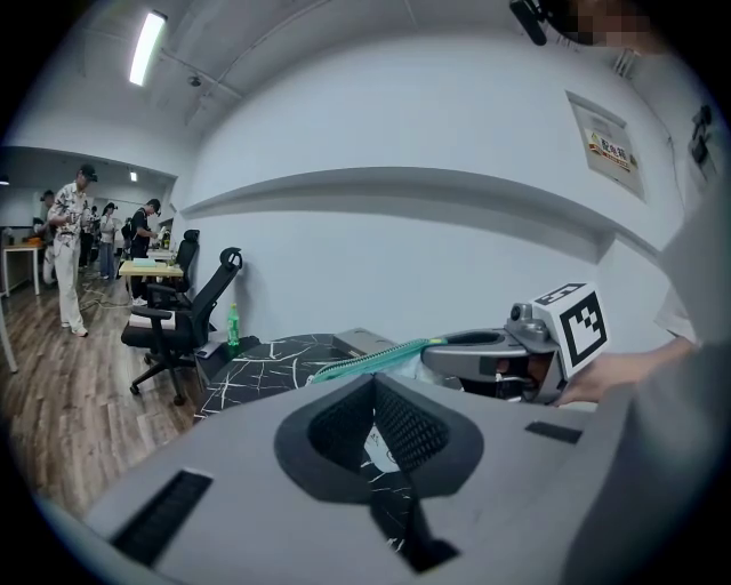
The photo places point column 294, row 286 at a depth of 99.8 cm.
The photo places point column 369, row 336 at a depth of 70.8 cm.
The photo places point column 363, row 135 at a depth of 63.3 cm.
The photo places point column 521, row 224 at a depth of 55.7 cm.
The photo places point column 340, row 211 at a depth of 86.1 cm.
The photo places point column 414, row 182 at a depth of 68.8 cm.
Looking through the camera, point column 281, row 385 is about 37.7 cm away.
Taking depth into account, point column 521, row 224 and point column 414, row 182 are 50.2 cm apart.
